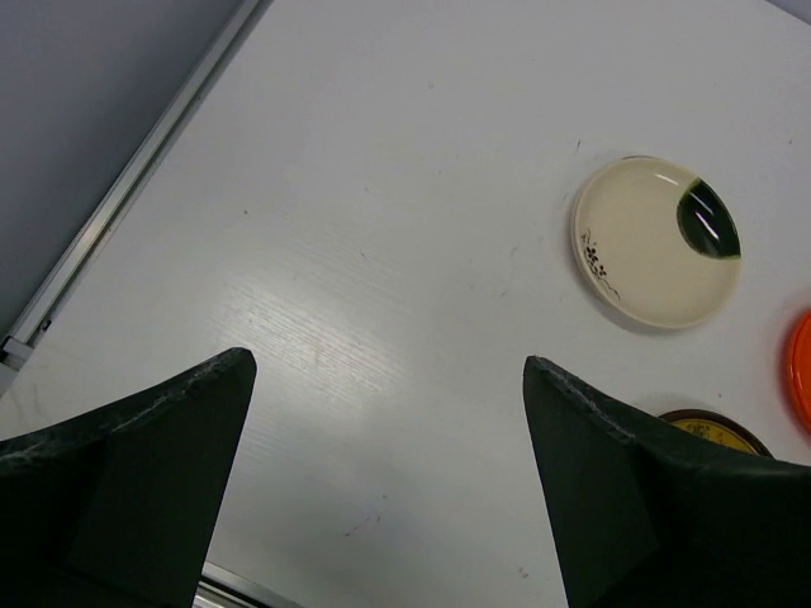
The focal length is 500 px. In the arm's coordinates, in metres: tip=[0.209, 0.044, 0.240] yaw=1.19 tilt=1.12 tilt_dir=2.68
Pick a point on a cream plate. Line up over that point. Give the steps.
Cream plate: pixel (654, 234)
Going straight down, the gripper lands at: (347, 400)
Offset right in the image ≈ 0.258 m
Offset up in the image ≈ 0.144 m
Image right, in the arm's axes = (cos(yaw), sin(yaw)) = (cos(1.19), sin(1.19)) = (0.372, 0.928)
Image up, in the arm's axes = (-sin(yaw), cos(yaw)) = (-0.928, 0.372)
Move = offset right × image right + offset up × image up = 0.258 × (0.372, 0.928) + 0.144 × (-0.928, 0.372) = (-0.038, 0.293) m
Target = tip + move = (0.209, 0.044) + (-0.038, 0.293) = (0.171, 0.337) m
Length of the move = √((-0.038)² + 0.293²) = 0.295 m
Lined up before the move (within 0.02 m)? 0.295 ≥ 0.02, so no
